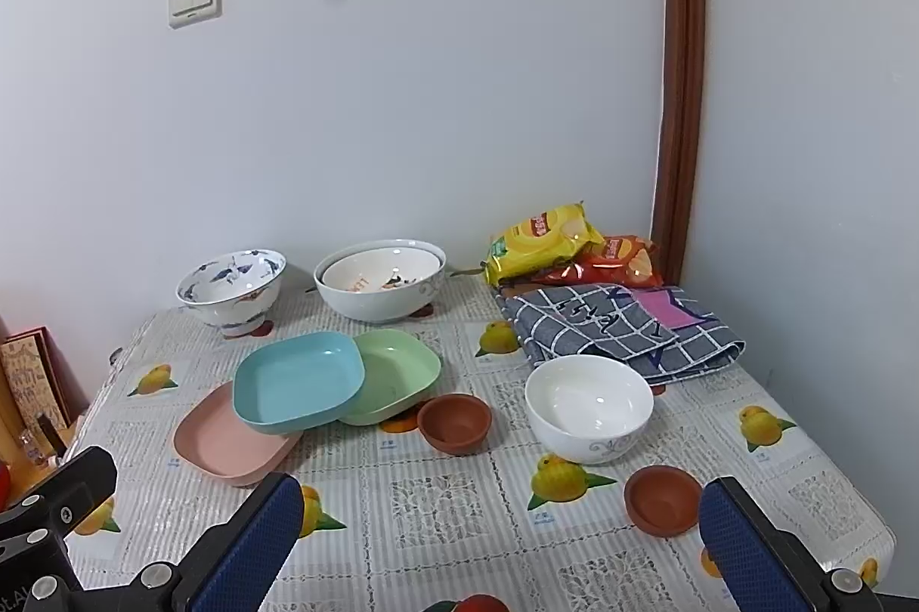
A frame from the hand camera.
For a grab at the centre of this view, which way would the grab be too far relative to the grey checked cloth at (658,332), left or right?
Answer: left
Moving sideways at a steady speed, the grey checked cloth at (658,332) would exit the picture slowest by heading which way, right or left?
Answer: left
